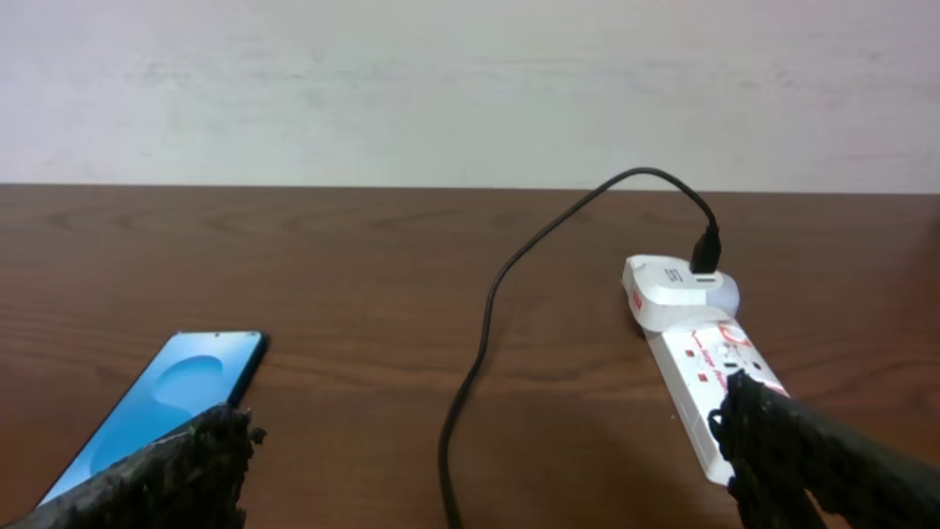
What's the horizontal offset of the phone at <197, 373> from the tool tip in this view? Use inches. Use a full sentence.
The lateral move that lines the hand up with the phone at <197, 373> is 7.3 inches to the left.

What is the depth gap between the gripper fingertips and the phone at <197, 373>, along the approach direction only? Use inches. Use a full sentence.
Depth-wise, along the approach, the phone at <197, 373> lies in front of the fingers by 7.6 inches.

